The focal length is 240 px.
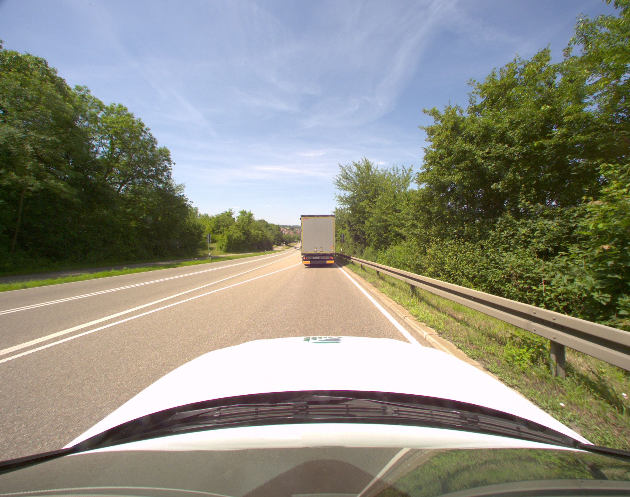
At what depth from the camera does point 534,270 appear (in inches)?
195

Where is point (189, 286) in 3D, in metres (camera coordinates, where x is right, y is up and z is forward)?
(-5.36, -1.61, 9.69)

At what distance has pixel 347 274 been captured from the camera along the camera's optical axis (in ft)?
43.2

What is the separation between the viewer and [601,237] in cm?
374

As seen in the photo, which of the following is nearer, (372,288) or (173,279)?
(372,288)

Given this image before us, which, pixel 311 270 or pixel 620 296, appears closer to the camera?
pixel 620 296

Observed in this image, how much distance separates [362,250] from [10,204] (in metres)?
28.9

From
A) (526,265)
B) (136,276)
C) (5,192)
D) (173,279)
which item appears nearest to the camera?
(526,265)

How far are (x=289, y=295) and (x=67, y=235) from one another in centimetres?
2278

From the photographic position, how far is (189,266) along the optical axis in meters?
20.3

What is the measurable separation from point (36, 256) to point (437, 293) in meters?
26.9

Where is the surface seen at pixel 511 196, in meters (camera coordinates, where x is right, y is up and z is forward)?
(5.09, 1.33, 6.24)

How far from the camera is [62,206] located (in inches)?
686

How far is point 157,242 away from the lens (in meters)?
30.2

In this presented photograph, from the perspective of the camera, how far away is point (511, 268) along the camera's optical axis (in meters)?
5.61

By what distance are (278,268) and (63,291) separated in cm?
1095

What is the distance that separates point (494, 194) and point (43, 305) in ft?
44.2

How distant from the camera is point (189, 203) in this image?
34702mm

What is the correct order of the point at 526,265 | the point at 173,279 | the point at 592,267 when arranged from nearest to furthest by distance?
the point at 592,267, the point at 526,265, the point at 173,279

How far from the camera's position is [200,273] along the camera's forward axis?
14.7 metres

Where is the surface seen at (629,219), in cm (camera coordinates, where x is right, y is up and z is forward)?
(404, 35, 307)

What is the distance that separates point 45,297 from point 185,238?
1323 inches

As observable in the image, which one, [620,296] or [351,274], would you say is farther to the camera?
[351,274]
